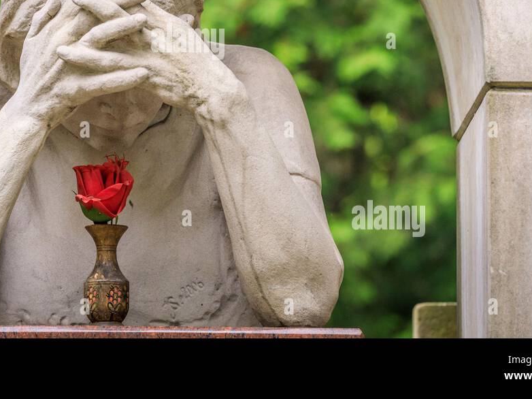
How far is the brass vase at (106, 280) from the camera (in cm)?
555.5
